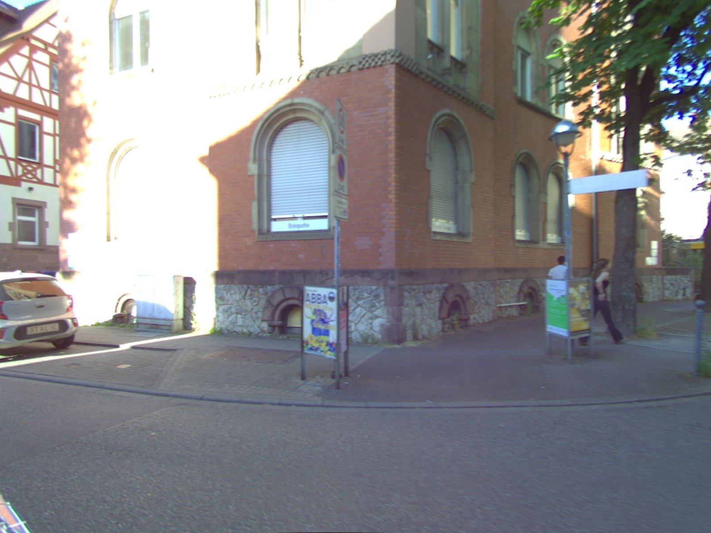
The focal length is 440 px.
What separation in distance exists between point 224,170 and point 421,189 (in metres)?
4.26

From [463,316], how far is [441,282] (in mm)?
1203

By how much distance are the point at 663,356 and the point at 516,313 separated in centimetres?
512

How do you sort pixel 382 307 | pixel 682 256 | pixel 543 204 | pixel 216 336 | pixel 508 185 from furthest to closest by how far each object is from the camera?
pixel 682 256
pixel 543 204
pixel 508 185
pixel 216 336
pixel 382 307

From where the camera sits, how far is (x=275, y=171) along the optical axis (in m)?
9.40

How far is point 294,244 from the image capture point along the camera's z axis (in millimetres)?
8978

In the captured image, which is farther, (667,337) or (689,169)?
(689,169)

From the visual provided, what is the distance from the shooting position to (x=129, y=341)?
29.1ft

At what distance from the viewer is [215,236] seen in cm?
964

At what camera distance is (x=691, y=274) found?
18882 millimetres

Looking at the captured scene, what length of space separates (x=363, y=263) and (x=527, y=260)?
685cm

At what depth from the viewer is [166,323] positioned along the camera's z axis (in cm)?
962

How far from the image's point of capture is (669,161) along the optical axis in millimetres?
8677

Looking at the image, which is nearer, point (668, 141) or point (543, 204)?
point (668, 141)

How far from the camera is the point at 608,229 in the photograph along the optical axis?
1602 centimetres

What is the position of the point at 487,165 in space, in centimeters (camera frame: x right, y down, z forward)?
(329, -247, 1125)

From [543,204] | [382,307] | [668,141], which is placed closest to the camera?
[382,307]

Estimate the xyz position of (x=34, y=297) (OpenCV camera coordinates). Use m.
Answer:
(-5.62, 0.53, 7.49)

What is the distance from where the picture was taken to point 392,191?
8.22 metres

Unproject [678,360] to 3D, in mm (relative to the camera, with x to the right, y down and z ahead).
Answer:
(4896, 1396, 7000)

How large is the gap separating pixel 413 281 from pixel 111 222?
799cm

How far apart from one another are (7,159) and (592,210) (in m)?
24.1

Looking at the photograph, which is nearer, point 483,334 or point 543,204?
point 483,334
